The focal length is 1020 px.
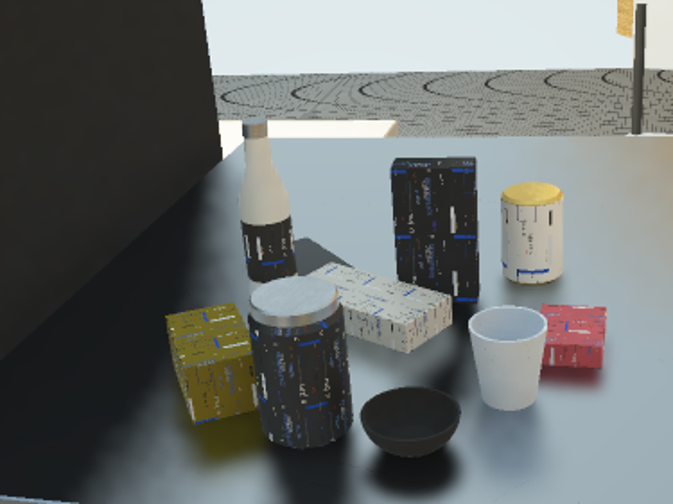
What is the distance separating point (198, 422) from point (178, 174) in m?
0.833

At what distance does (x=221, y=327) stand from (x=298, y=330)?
0.180 m

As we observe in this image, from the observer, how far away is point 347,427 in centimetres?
97.3

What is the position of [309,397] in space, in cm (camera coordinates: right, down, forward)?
(-2.5, 13.4, 93.4)

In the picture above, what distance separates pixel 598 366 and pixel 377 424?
251 millimetres

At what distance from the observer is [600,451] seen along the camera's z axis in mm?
919

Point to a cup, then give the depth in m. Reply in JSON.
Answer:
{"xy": [508, 361], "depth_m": 0.962}

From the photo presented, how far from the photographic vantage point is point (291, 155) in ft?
5.933

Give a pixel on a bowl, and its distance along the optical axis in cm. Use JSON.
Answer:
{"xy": [410, 420], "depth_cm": 97.9}

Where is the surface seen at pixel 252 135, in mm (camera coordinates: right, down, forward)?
(-96, -132, 1164)

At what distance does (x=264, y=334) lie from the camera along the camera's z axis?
3.010ft

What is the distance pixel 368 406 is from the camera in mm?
964

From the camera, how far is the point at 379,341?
1.137m

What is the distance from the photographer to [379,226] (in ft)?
4.800

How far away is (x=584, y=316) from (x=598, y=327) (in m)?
0.028

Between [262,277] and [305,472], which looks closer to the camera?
[305,472]

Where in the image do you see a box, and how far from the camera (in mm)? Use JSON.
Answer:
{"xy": [388, 307], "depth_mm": 1141}

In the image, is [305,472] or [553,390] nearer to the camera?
[305,472]

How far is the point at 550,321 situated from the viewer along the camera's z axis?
109.9cm
